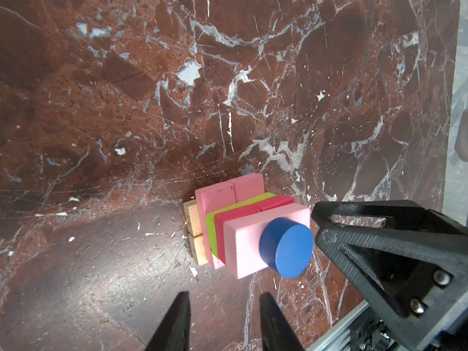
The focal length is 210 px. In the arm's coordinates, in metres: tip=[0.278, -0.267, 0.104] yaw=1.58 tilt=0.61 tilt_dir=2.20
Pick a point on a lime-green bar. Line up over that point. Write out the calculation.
Lime-green bar: at (213, 241)
Spot straight below the gripper: (169, 238)
Error right in the image ≈ 0.022 m
Error up in the image ≈ 0.006 m
Image right, in the arm's axes = (cos(yaw), sin(yaw)) = (cos(1.58), sin(1.58)) = (-0.009, 1.000)
Image up, in the arm's axes = (-sin(yaw), cos(yaw)) = (-1.000, -0.009)
Move = error right × image right + error up × image up = 0.022 × (-0.009, 1.000) + 0.006 × (-1.000, -0.009) = (-0.006, 0.022) m
New position = tip + move = (0.278, -0.267) + (-0.006, 0.022) = (0.272, -0.245) m
Distance to move = √((-0.006)² + 0.022²) = 0.023 m
Lined up before the move (within 0.02 m)? 0.023 ≥ 0.02, so no
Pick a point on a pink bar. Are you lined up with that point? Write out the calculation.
Pink bar: at (242, 230)
Spot straight below the gripper: (169, 238)
Error right in the image ≈ 0.022 m
Error up in the image ≈ 0.025 m
Image right, in the arm's axes = (cos(yaw), sin(yaw)) = (cos(1.58), sin(1.58)) = (-0.009, 1.000)
Image up, in the arm's axes = (-sin(yaw), cos(yaw)) = (-1.000, -0.009)
Move = error right × image right + error up × image up = 0.022 × (-0.009, 1.000) + 0.025 × (-1.000, -0.009) = (-0.025, 0.022) m
New position = tip + move = (0.278, -0.267) + (-0.025, 0.022) = (0.253, -0.245) m
Distance to move = √((-0.025)² + 0.022²) = 0.033 m
Lined up (within 0.02 m)? 0.033 ≥ 0.02, so no
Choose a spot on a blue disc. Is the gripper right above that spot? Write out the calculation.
Blue disc: at (286, 246)
Spot straight below the gripper: (169, 238)
Error right in the image ≈ 0.040 m
Error up in the image ≈ 0.017 m (measured parallel to the ground, though from here the point appears below the landing spot)
Image right, in the arm's axes = (cos(yaw), sin(yaw)) = (cos(1.58), sin(1.58)) = (-0.009, 1.000)
Image up, in the arm's axes = (-sin(yaw), cos(yaw)) = (-1.000, -0.009)
Move = error right × image right + error up × image up = 0.040 × (-0.009, 1.000) + 0.017 × (-1.000, -0.009) = (-0.017, 0.040) m
New position = tip + move = (0.278, -0.267) + (-0.017, 0.040) = (0.261, -0.227) m
Distance to move = √((-0.017)² + 0.040²) = 0.043 m
Lined up (within 0.02 m)? 0.043 ≥ 0.02, so no
